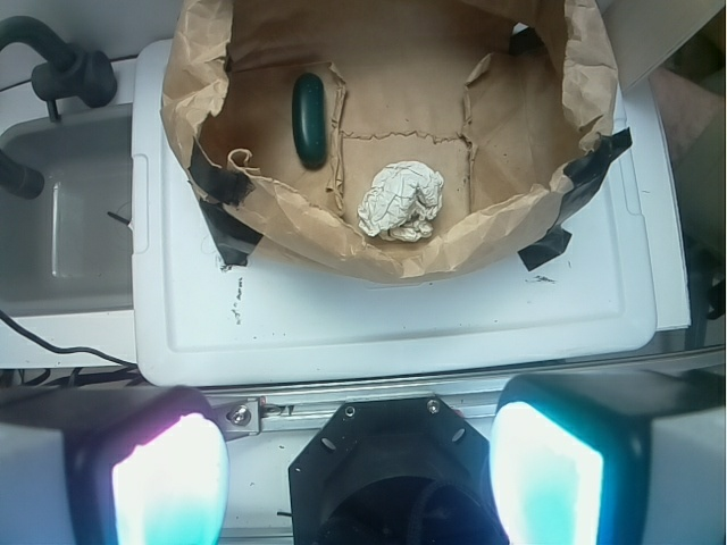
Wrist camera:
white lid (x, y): 398,318
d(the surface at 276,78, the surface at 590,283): 31 centimetres
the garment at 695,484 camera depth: garment not found
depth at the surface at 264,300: 30 centimetres
